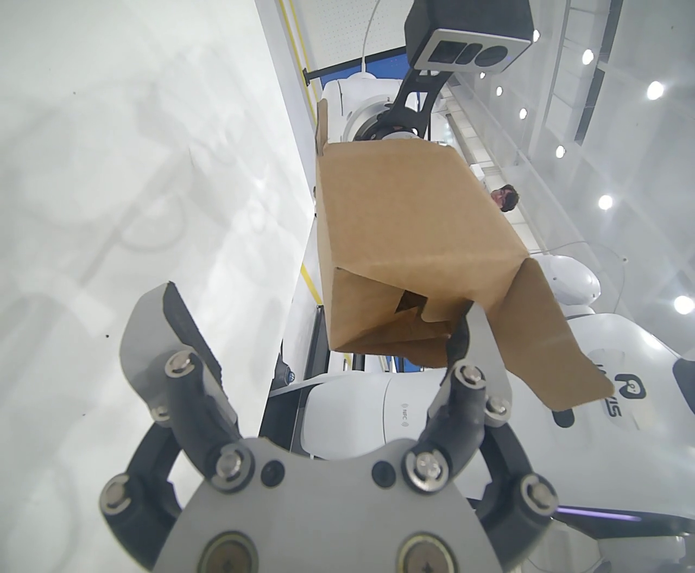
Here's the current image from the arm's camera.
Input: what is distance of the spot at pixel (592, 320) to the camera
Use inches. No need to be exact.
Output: about 14 in
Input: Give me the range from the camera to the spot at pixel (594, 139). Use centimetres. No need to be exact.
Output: about 323 cm
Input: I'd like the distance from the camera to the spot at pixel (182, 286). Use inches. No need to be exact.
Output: about 10 in
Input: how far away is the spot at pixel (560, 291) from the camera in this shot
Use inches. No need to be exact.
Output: about 18 in
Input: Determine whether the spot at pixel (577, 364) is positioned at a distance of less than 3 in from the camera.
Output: no
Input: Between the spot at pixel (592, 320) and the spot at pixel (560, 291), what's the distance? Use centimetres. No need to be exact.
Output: about 10 cm
